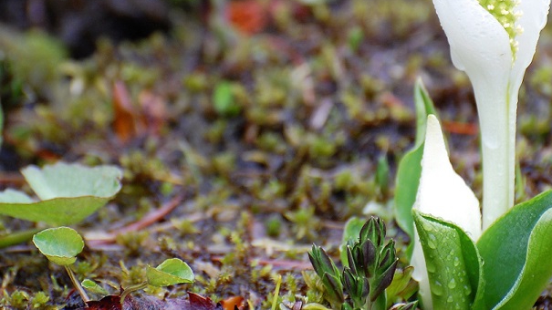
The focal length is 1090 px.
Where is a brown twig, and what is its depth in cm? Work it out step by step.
Location: (137, 223)
Edge pixels: (89, 245), (182, 201)
Size in pixels = √((182 - 89)² + (245 - 201)²) = 103 px
Physical size ≈ 4.5 cm
Depth = focal length · physical size / size in pixels = 1090 · 4.5 / 103 = 47.6 cm
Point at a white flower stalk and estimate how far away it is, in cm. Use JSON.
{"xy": [488, 3], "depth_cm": 36.5}
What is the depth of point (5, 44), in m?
0.61
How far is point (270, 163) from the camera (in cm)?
52.3
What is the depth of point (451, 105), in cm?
55.9
